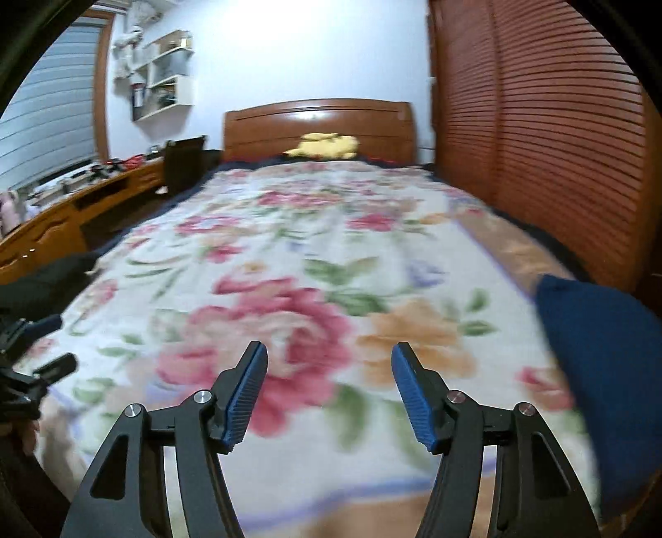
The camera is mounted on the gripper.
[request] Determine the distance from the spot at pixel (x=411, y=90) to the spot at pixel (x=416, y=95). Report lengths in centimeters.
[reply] 5.3
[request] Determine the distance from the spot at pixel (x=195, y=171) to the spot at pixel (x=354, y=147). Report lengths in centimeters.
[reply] 102.0
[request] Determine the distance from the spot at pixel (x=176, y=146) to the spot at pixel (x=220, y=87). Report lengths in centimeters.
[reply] 89.1
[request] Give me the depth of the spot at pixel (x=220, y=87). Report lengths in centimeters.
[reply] 144.1
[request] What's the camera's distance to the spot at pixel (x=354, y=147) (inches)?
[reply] 57.0
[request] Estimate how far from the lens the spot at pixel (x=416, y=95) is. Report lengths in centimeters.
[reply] 142.9
